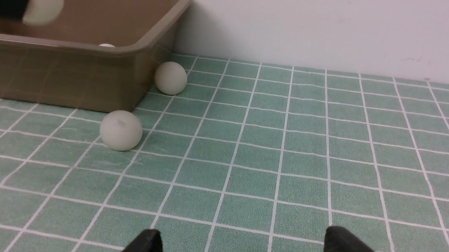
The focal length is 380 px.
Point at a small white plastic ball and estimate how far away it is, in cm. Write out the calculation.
Pixel: (121, 131)
Edge pixels: (100, 131), (142, 131)
Size in the image = 142 − 100 = 42 px
Real size ≈ 3.9 cm
Depth = focal length × real size ÷ size in the image = 380 × 3.9 ÷ 42 = 35.3 cm
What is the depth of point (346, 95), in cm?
49.1
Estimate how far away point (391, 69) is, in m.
0.54
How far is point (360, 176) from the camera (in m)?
0.36
